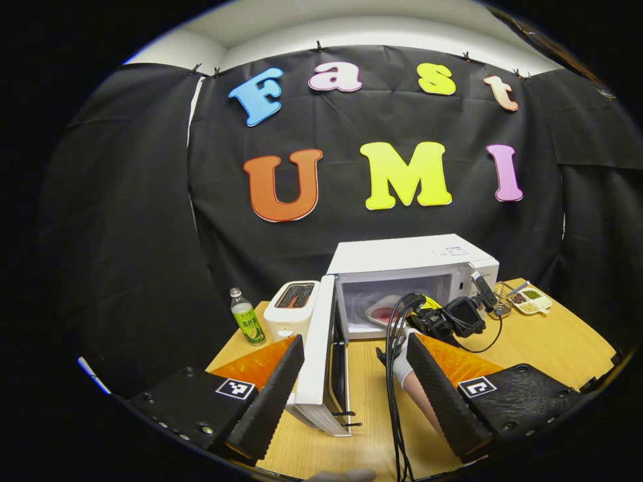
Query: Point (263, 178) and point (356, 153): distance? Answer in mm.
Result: 354 millimetres
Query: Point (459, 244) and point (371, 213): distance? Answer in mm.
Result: 340 millimetres
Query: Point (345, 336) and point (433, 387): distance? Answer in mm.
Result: 466 millimetres
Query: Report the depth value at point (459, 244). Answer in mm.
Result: 504 millimetres
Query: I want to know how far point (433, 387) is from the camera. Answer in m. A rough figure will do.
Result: 0.08 metres
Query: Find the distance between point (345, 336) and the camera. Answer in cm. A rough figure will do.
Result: 50 centimetres
